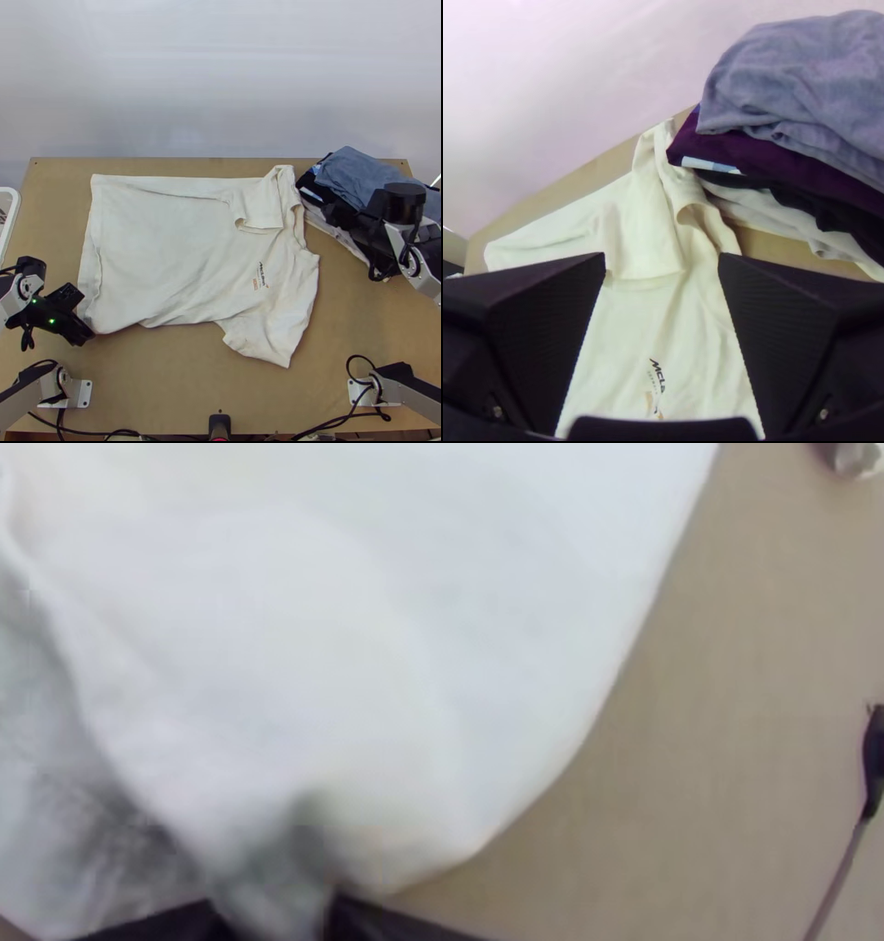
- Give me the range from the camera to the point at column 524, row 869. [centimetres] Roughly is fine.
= 16
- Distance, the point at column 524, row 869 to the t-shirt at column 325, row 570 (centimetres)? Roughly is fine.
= 9
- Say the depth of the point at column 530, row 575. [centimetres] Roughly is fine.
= 16
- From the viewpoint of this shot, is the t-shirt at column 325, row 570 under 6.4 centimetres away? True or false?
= false
